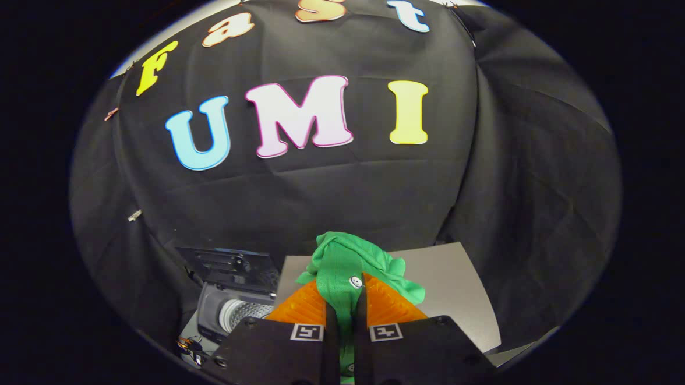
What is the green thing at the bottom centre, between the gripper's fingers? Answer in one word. Cloth
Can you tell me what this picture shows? A gripper with orange fingers holds a green cloth in front of a black fabric backdrop decorated with colourful letters.
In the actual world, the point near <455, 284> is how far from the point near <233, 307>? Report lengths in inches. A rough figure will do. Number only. 29
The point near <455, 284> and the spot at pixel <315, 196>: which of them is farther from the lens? spot at pixel <315, 196>
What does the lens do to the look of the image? Fisheye distortion with dark, rounded edges
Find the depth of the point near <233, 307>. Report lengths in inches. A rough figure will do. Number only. 20
